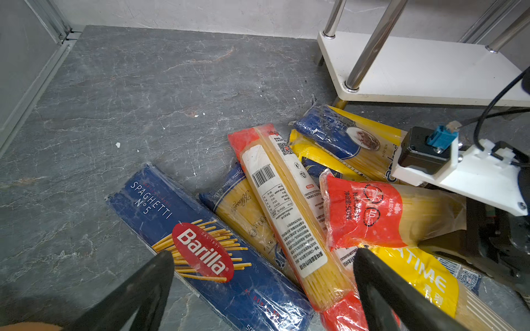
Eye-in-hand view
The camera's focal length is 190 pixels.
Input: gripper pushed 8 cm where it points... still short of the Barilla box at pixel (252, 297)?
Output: No.
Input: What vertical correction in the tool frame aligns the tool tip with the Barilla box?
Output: Down by 11.4 cm.
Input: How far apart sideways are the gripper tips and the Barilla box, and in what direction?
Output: Left by 1.1 cm.
